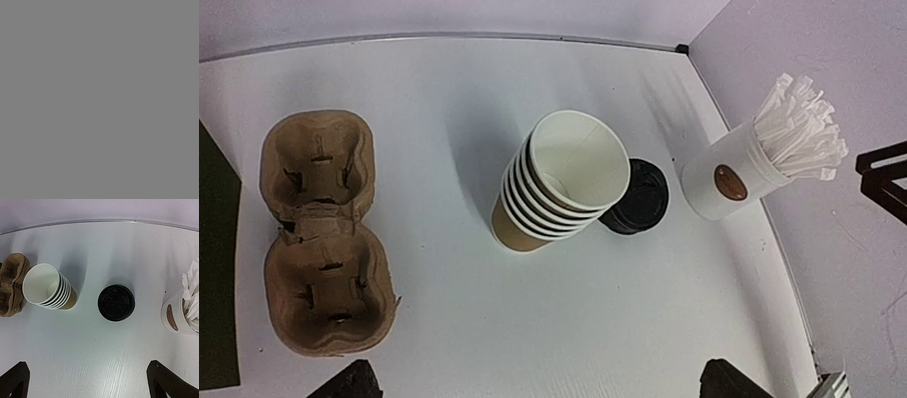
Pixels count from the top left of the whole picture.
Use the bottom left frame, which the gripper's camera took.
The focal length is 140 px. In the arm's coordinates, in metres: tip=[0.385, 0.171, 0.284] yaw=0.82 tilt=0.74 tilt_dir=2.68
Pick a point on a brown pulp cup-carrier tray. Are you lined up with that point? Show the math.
Brown pulp cup-carrier tray: pixel (10, 285)
Where the gripper would land, going straight down: (116, 342)
Gap right in the image ~ -0.315 m
Gap up in the image ~ 0.173 m
Image right, in the arm's axes = (cos(yaw), sin(yaw)) = (cos(0.82), sin(0.82)) = (0.682, 0.731)
Image up, in the arm's axes = (-sin(yaw), cos(yaw)) = (-0.731, 0.682)
Move = gap right * image right + gap up * image up = -0.315 * (0.682, 0.731) + 0.173 * (-0.731, 0.682) = (-0.341, -0.112) m
New position = tip + move = (0.385, 0.171) + (-0.341, -0.112) = (0.044, 0.059) m
Length of the move = sqrt((-0.341)**2 + (-0.112)**2) = 0.359 m
Lined up (within 0.02 m)? 0.359 >= 0.02, so no
